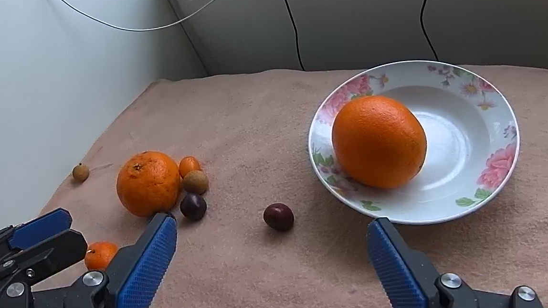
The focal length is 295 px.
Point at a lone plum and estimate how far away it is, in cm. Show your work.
Location: (278, 216)
Edges: (267, 205), (291, 228)
Span in pixels = √((291 − 267)² + (228 − 205)²) = 33 px
Physical span ≈ 2.6 cm
Distance from the camera = focal length × physical span / span in pixels = 295 × 2.6 / 33 = 23.2 cm
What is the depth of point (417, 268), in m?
0.077
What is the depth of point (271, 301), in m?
0.185
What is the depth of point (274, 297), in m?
0.186
